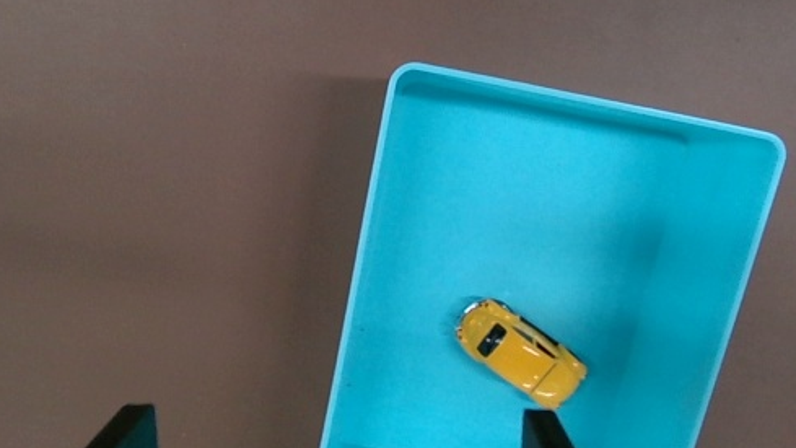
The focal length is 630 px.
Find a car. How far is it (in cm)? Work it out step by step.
Position in the image: (497, 338)
Edge pixels: (462, 313), (573, 390)
Apparent span = √((573 − 462)² + (390 − 313)²) = 135 px
Real span ≈ 10.0 cm
Distance = focal length × real span ÷ apparent span = 630 × 10.0 ÷ 135 = 46.7 cm
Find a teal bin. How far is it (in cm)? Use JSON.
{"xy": [607, 217], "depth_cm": 47.9}
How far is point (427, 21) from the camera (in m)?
0.455
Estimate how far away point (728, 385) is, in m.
0.503
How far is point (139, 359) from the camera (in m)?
0.500
